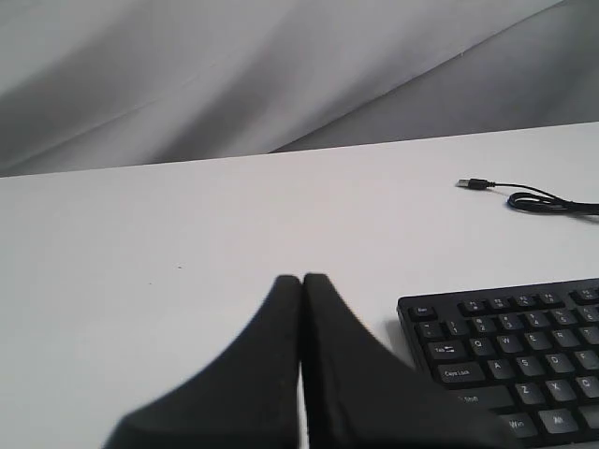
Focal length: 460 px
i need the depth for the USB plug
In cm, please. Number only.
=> 55.6
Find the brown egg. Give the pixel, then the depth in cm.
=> not in this picture
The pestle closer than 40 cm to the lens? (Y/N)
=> not in this picture
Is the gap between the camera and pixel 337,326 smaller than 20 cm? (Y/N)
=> Y
